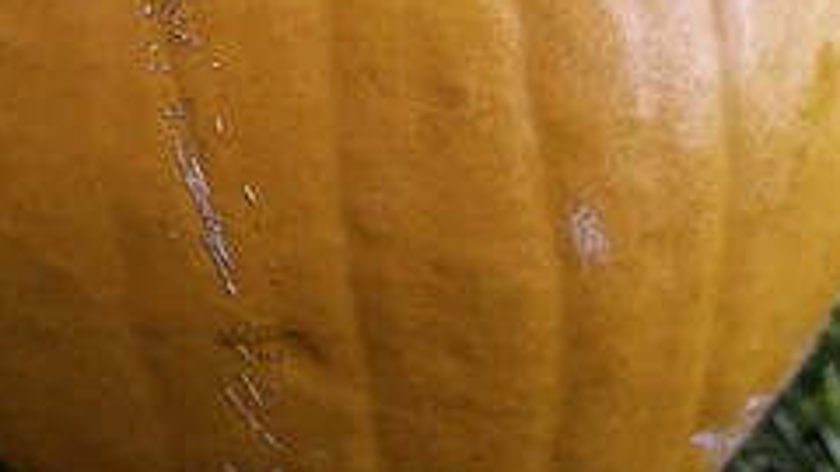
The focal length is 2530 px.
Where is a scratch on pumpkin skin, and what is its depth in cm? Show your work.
Pixel: (204, 211)
Endpoints: (176, 131), (236, 295)
Apparent size = √((236 - 176)² + (295 - 131)²) = 175 px
Actual size ≈ 3.6 cm
Distance = focal length × actual size / apparent size = 2530 × 3.6 / 175 = 52.0 cm
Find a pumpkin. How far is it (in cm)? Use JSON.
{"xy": [362, 40], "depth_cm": 50.5}
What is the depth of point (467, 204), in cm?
51.2
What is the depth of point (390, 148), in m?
0.508
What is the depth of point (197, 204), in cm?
51.5
